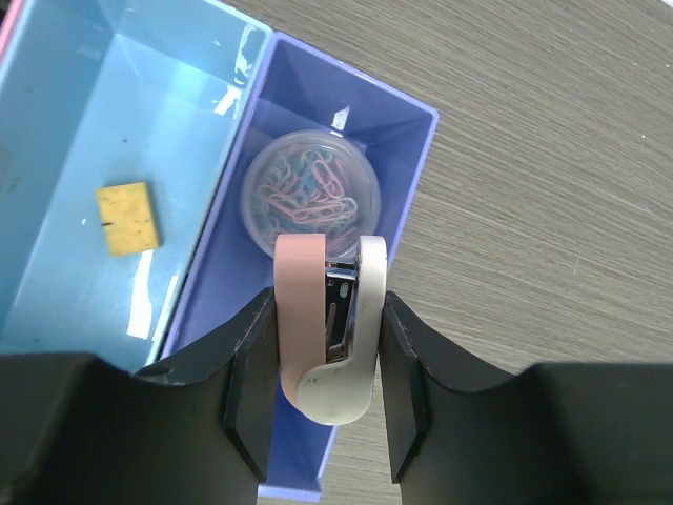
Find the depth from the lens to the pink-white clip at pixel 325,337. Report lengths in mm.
131mm
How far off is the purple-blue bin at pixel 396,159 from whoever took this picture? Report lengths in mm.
192mm
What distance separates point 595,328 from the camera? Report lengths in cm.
29.5cm
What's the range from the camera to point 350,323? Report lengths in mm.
132mm
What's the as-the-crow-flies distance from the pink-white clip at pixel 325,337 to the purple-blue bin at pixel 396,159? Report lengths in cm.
9.8cm
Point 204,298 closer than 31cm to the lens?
Yes
